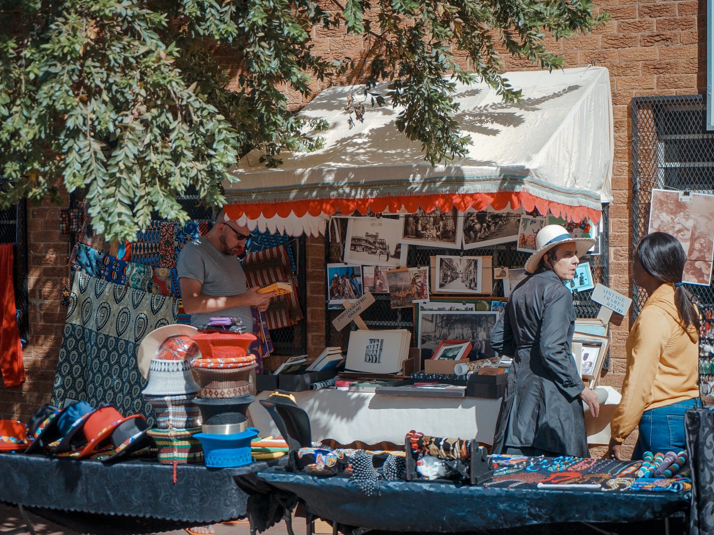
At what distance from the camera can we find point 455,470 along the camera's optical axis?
11.6 ft

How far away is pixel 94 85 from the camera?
405 cm

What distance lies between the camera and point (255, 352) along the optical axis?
647 cm

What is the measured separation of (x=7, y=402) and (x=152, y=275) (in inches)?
87.3

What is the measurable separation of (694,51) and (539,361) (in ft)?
9.56

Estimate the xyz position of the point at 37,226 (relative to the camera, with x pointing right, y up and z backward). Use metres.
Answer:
(-3.10, 0.40, -7.97)

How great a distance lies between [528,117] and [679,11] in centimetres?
158

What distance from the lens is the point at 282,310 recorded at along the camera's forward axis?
273 inches

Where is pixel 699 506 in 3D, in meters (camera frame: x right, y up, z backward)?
(1.29, -0.90, -3.14)

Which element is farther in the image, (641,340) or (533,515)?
(641,340)

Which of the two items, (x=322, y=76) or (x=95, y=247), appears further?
(x=95, y=247)

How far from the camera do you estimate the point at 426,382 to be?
5855mm

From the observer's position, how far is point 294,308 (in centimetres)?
695

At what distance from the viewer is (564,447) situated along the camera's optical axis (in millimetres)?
4507

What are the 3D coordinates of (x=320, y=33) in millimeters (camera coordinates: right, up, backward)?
(-314, 2012, -7085)

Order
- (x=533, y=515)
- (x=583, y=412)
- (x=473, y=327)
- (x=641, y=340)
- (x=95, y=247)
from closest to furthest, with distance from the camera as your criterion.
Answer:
(x=533, y=515), (x=641, y=340), (x=583, y=412), (x=473, y=327), (x=95, y=247)

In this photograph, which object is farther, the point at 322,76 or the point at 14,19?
the point at 322,76

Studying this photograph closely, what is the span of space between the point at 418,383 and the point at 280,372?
1.03 m

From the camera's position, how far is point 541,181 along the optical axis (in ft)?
15.8

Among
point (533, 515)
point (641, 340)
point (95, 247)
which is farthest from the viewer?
point (95, 247)

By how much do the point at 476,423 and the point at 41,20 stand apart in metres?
3.60

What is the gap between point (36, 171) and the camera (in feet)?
14.2

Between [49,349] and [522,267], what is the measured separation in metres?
4.59
